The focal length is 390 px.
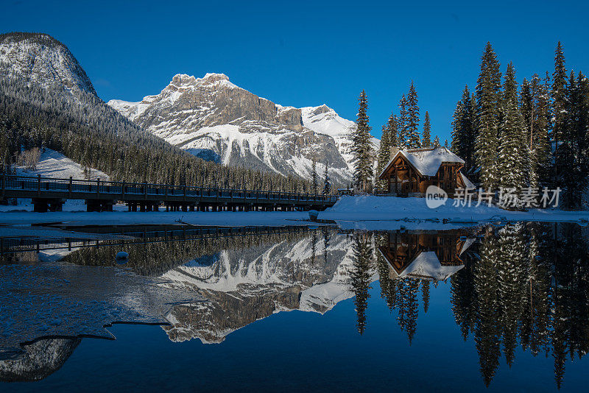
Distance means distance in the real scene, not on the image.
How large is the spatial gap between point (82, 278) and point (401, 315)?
23.1ft

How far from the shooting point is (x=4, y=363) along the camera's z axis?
173 inches

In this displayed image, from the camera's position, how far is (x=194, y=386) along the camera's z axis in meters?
3.96

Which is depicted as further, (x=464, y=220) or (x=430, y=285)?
(x=464, y=220)

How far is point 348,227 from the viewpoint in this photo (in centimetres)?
2812

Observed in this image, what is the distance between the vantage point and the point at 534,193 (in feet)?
183

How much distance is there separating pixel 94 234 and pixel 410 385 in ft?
61.6

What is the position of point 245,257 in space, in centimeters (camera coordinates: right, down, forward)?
(-163, 203, 1292)

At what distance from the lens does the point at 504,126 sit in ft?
174

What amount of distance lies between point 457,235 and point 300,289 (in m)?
16.1

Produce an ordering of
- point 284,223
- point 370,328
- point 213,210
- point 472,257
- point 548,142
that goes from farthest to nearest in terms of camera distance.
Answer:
point 548,142 → point 213,210 → point 284,223 → point 472,257 → point 370,328

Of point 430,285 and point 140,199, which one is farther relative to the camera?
point 140,199

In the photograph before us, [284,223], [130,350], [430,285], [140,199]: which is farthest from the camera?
[140,199]

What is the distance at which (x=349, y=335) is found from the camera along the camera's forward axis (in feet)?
18.9

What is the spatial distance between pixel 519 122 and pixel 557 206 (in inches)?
572

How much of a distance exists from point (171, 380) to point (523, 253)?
46.2 feet

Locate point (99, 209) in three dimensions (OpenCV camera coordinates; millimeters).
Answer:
(-19737, 1306, 39281)

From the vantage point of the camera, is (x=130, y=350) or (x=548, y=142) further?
(x=548, y=142)

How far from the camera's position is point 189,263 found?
1151 cm

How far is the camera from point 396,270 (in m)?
10.7

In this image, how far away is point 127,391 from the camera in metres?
3.81

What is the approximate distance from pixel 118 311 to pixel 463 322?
568 centimetres

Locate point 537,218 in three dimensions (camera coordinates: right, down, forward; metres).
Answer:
(27.21, 2.52, 43.47)
